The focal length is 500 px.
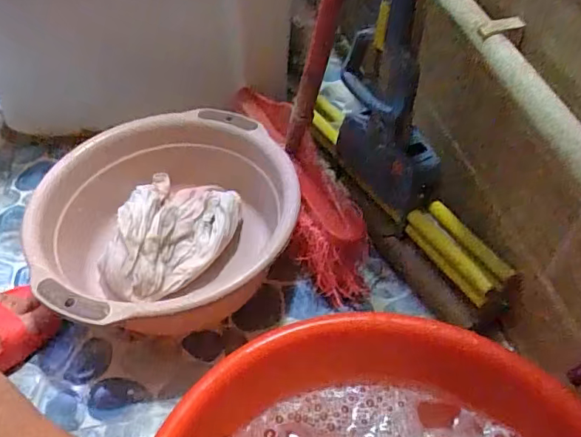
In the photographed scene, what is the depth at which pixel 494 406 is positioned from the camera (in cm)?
44.3

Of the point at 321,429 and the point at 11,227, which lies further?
the point at 11,227

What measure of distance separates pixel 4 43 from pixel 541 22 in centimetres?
79.1

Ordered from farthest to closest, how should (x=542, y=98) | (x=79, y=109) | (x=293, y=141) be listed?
(x=79, y=109) → (x=293, y=141) → (x=542, y=98)

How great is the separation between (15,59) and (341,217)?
647 millimetres

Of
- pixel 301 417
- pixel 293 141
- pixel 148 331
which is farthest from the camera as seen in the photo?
pixel 293 141

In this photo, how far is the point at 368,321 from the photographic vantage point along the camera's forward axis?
43.2 cm

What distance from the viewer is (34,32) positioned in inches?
30.91

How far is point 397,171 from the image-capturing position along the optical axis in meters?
0.57

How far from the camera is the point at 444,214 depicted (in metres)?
0.56

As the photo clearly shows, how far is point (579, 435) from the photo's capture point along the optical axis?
0.41 meters

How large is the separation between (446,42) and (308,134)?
181 millimetres

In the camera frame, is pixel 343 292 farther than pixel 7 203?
No

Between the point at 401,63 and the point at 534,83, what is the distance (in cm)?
12.6

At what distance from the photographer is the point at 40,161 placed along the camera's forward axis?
0.76 metres

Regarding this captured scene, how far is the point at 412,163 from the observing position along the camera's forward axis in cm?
56.1

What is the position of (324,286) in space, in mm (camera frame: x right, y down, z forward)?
(38, 78, 577)

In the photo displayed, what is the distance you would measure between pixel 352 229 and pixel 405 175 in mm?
86

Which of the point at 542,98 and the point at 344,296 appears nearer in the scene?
the point at 542,98

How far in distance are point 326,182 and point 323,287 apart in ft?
0.39

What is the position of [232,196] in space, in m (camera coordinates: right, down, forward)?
(-0.072, -0.027, 0.621)

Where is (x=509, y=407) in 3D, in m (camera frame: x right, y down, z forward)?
(0.186, 0.161, 0.438)

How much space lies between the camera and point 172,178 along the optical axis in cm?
69.9
